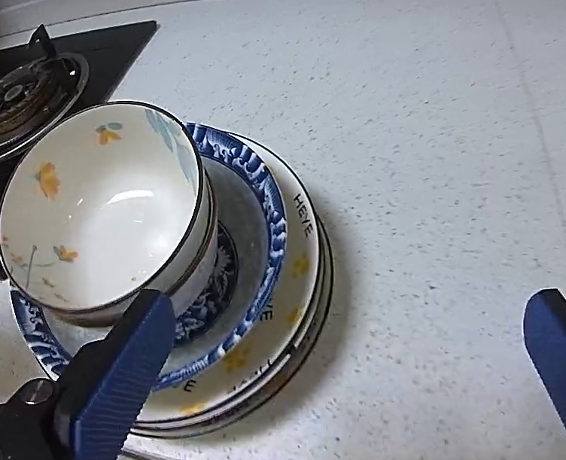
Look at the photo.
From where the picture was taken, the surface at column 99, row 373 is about 8.4 centimetres away.
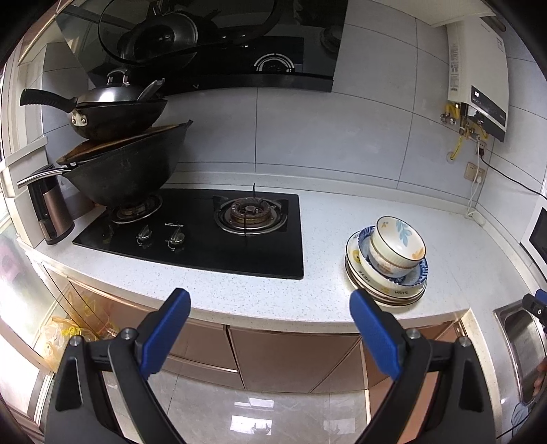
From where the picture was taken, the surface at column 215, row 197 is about 67.2 centimetres away.
